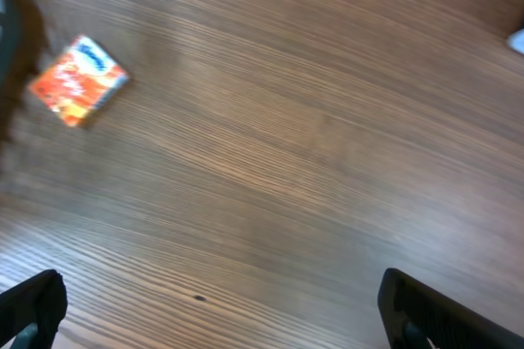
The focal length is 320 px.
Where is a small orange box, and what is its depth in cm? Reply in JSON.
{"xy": [74, 86], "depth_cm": 29.0}
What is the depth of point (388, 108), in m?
0.332
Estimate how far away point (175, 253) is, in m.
0.346
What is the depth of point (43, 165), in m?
0.327
